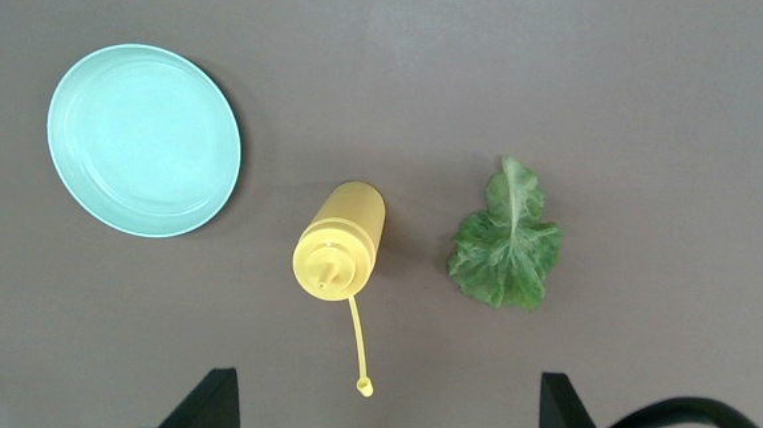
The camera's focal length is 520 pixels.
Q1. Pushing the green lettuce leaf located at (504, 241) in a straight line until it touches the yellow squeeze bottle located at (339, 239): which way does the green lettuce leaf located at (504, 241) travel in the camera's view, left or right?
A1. left

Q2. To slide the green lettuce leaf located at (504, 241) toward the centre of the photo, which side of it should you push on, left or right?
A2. right

